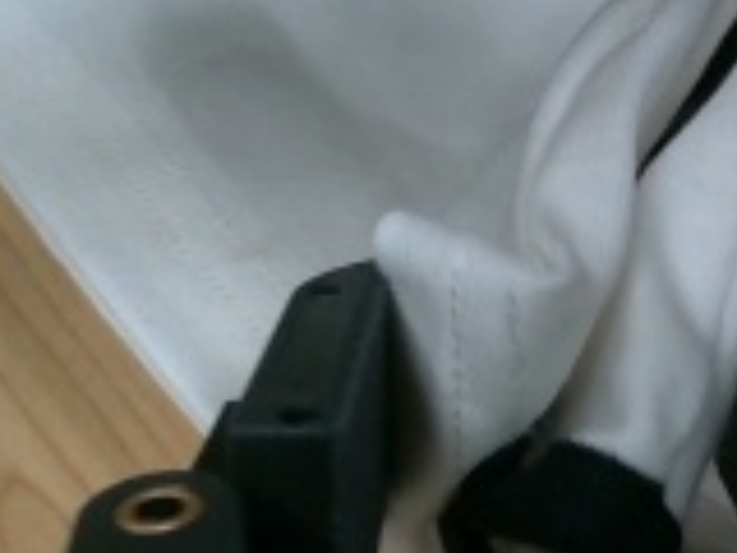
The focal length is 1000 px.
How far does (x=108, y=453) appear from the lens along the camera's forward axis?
14.5cm

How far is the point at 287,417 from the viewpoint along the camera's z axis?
7.4 centimetres

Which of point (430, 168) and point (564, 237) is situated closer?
point (564, 237)

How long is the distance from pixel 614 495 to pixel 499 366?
1.5cm

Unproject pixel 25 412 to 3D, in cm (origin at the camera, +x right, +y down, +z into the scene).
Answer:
(-5.0, 2.0, 15.2)

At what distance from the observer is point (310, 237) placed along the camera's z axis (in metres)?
0.16

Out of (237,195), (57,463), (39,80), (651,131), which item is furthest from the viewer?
(39,80)

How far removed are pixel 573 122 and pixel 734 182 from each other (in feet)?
0.06

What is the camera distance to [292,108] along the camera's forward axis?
18.0 centimetres

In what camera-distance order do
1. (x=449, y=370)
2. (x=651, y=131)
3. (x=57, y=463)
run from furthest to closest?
1. (x=57, y=463)
2. (x=651, y=131)
3. (x=449, y=370)

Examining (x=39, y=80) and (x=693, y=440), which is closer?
(x=693, y=440)

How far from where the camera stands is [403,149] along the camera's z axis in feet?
0.56

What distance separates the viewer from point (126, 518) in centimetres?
6.9

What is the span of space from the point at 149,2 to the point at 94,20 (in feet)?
0.04

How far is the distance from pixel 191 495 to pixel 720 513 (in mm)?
58

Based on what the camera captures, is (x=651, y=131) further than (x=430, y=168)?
No

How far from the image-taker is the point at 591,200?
96mm

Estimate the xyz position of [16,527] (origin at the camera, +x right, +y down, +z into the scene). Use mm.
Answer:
(-47, 34, 140)

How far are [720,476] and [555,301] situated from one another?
25 millimetres

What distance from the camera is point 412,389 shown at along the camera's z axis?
9.5 cm

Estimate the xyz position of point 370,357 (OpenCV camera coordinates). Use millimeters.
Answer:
(0, 7, 86)

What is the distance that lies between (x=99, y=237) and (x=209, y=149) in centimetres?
2.4

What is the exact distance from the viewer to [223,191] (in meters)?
0.17
